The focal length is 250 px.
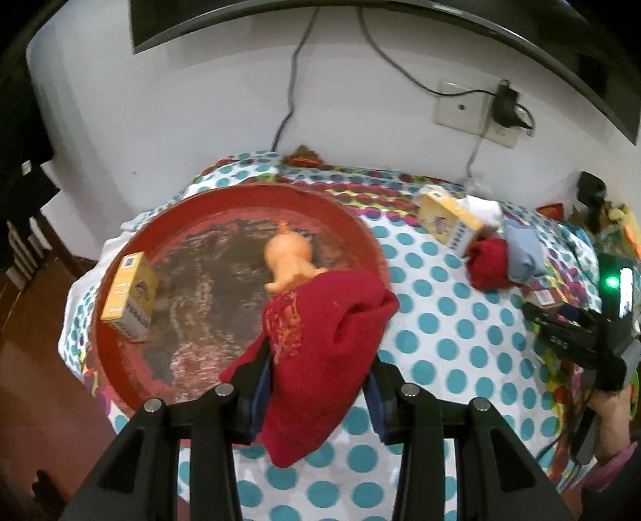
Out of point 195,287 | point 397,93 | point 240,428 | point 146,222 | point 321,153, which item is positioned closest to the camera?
point 240,428

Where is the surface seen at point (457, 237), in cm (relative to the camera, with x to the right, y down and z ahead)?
(17.7, -4.9, 27.0)

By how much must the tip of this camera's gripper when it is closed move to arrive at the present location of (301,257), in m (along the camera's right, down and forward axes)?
(-0.013, -0.052, 0.092)

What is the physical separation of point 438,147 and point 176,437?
0.492 meters

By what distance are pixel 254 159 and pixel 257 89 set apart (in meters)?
0.138

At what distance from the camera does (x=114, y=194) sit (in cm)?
58.5

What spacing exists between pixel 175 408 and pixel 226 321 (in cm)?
16.7

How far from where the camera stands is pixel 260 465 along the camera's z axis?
5.72 inches

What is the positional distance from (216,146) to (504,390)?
2.034 feet

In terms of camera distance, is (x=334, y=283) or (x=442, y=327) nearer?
(x=334, y=283)

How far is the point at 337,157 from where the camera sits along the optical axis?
42.4 cm

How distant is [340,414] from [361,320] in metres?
0.043

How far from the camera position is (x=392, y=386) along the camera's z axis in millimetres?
78

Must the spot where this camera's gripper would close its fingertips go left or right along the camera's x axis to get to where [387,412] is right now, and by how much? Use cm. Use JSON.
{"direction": "right", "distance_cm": 2.2}

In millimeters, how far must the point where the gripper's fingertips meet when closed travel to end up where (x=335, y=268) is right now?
148

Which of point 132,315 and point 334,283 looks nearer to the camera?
point 334,283

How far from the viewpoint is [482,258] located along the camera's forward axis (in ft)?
0.753

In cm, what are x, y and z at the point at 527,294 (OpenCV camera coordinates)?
(28.2, 2.4, 23.9)

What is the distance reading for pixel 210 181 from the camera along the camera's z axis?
0.364 m

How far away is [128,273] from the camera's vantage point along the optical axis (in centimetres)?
20.3

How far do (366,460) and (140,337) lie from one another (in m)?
0.239

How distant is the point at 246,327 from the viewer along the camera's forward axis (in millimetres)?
225

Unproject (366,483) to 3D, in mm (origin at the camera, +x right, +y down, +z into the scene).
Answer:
(38, 157, 135)

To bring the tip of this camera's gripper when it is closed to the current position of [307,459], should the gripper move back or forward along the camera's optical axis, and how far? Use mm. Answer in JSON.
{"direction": "forward", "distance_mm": 19}

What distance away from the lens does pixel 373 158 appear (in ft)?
1.347

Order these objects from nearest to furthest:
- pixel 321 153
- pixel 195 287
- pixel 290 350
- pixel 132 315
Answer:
pixel 290 350
pixel 132 315
pixel 195 287
pixel 321 153

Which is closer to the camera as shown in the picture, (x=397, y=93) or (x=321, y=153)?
(x=397, y=93)
